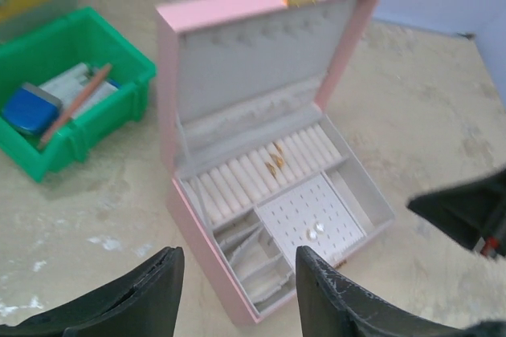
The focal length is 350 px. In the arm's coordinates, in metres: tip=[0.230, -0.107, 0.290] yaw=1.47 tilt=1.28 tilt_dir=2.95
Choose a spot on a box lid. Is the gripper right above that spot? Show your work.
Box lid: at (255, 55)
Spot straight below the gripper: (174, 316)
Gap right in the picture ≈ 0.033 m
Gap up in the picture ≈ 0.211 m
Picture right, in the arm's axes = (cos(yaw), sin(yaw)) = (cos(1.47), sin(1.47)) = (0.101, 0.995)
Picture up, in the arm's axes = (-sin(yaw), cos(yaw)) = (-0.995, 0.101)
Move = gap right · picture right + gap up · picture up = 0.033 · (0.101, 0.995) + 0.211 · (-0.995, 0.101) = (-0.207, 0.054) m
New position = tip + move = (0.230, -0.107) + (-0.207, 0.054) = (0.023, -0.053) m
Distance to move = √((-0.207)² + 0.054²) = 0.214 m
Lined up (within 0.02 m)? 0.214 ≥ 0.02, so no
